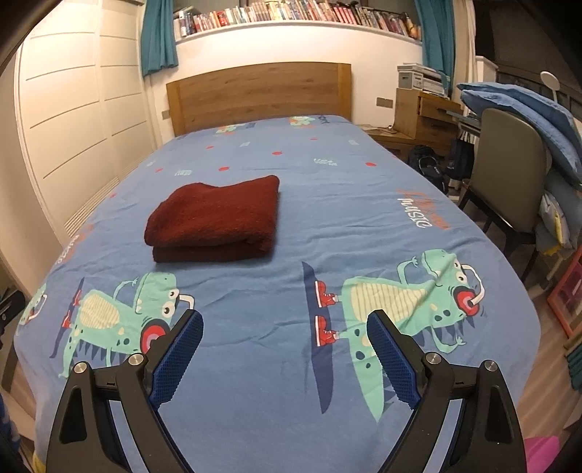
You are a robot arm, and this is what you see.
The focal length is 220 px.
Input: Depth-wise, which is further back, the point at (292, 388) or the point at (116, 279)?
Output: The point at (116, 279)
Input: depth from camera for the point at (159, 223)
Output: 14.7 inches
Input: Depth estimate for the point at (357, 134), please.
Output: 47.2 inches
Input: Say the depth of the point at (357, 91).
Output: 62.3 inches
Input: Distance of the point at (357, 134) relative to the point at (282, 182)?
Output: 33.6 inches
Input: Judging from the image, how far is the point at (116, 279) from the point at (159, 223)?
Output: 6.8 inches
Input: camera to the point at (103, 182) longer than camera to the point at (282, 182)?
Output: Yes
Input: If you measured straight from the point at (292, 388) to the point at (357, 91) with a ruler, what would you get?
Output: 85.5 inches
